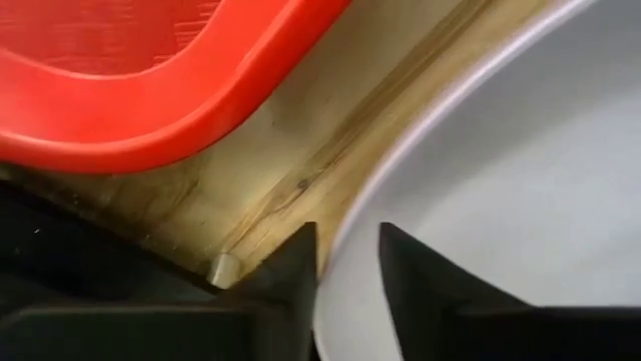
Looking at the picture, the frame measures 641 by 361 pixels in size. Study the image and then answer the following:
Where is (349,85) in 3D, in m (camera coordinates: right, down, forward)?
(0.008, -0.030, 0.100)

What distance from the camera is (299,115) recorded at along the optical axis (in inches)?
4.17

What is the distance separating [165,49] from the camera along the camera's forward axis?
0.092 m

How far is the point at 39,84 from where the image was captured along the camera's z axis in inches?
3.67

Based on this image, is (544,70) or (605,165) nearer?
(544,70)

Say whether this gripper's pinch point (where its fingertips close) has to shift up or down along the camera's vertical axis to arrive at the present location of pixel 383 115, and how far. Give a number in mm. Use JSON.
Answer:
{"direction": "up", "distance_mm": 41}

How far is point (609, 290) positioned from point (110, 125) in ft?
0.708

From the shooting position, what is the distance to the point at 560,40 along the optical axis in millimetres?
82

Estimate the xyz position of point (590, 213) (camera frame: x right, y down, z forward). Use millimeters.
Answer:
(102, 11, 122)

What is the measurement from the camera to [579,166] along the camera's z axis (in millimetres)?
110

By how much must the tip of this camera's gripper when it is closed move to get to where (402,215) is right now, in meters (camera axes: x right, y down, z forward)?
(0.017, -0.008, 0.003)

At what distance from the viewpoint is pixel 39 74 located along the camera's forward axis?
9.4 centimetres

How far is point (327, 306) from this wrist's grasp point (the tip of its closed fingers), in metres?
0.033

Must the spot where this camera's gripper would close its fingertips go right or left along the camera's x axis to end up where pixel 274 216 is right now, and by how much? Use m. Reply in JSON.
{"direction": "left", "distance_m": 0.029}

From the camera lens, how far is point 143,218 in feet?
0.431

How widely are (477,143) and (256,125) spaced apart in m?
0.071

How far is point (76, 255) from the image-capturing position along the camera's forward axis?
11.2 cm

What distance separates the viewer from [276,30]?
0.235 feet

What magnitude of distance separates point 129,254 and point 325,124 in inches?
3.28

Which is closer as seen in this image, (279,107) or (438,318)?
(438,318)

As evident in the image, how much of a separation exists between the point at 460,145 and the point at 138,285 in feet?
0.409

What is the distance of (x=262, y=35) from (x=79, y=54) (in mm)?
60

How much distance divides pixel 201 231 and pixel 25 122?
0.223ft

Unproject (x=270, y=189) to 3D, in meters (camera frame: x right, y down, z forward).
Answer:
(-0.020, 0.002, 0.123)

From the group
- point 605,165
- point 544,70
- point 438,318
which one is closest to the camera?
point 438,318

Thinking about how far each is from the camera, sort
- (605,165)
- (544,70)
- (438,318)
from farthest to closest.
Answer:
(605,165), (544,70), (438,318)

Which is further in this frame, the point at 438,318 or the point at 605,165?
the point at 605,165
